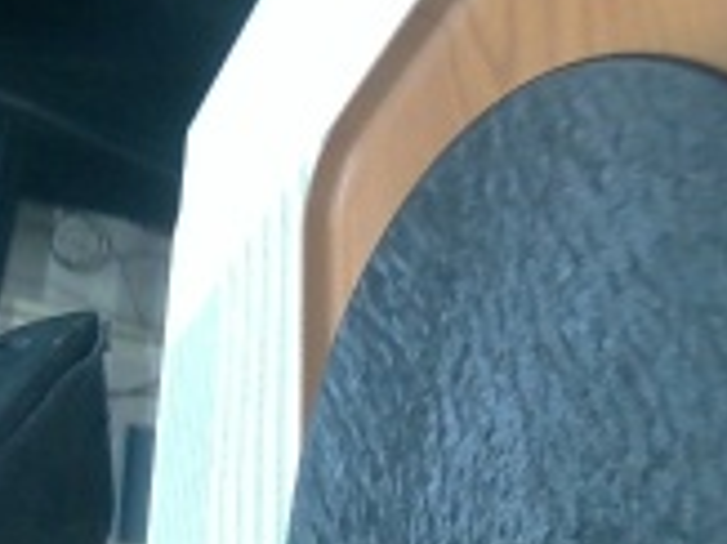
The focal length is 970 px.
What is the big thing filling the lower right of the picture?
A round, dark, rough-textured surface

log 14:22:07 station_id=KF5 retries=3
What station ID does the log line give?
The log line gives the station ID as KF5.

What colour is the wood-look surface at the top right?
The wood-look surface is light orange-brown.

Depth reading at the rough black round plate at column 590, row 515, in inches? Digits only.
7

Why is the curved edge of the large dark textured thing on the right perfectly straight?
It isn't straight; the edge of the large dark textured thing is curved.

